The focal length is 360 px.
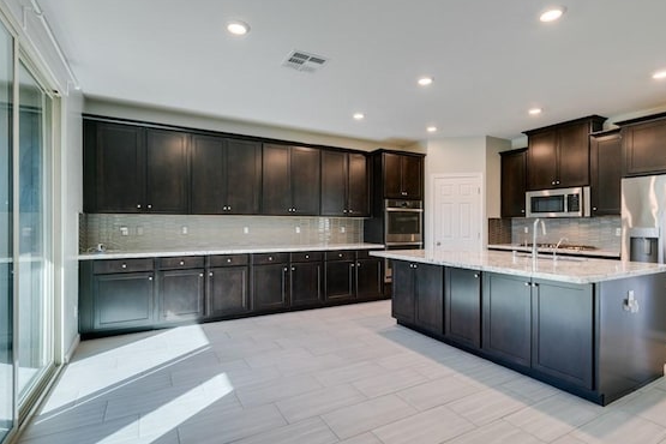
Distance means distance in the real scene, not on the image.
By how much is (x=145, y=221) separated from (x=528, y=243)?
5.83 metres

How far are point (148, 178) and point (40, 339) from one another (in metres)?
2.17

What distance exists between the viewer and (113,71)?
3.60m

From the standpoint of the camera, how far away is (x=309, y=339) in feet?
13.1

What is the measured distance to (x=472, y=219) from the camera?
5948mm

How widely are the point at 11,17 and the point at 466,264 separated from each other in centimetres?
363

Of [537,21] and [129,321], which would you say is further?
[129,321]

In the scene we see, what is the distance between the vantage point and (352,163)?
607 cm

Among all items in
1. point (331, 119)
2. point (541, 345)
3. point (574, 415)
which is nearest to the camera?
point (574, 415)

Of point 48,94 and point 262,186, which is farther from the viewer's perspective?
point 262,186

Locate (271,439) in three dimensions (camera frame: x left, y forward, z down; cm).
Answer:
(36, 213, 128)

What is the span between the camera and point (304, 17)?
8.43 feet

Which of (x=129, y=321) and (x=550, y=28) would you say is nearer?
(x=550, y=28)

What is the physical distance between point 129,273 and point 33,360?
1.46 meters

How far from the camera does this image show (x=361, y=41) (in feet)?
9.46

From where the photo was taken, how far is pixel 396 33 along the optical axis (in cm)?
274

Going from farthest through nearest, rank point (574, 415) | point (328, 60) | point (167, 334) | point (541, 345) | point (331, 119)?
point (331, 119) > point (167, 334) > point (328, 60) > point (541, 345) > point (574, 415)

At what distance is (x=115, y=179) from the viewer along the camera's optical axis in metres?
4.44

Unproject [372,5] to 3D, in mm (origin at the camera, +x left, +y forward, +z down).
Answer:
(-273, 2398, -1469)

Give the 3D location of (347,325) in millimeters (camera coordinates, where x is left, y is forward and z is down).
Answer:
(-191, 4486, 1301)

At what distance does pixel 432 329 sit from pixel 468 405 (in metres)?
1.38

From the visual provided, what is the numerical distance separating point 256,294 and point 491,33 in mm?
4037

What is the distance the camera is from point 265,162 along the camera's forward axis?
210 inches
